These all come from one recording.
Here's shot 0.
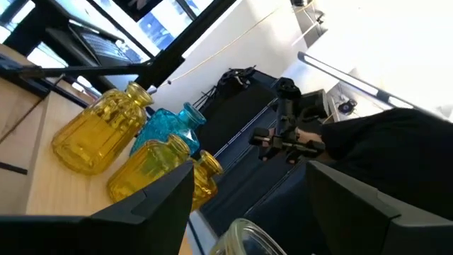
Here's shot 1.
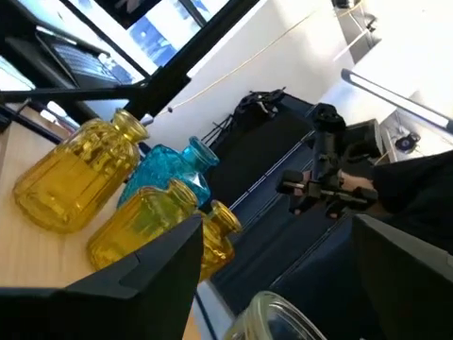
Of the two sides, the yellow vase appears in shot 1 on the left.
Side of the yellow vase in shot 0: left.
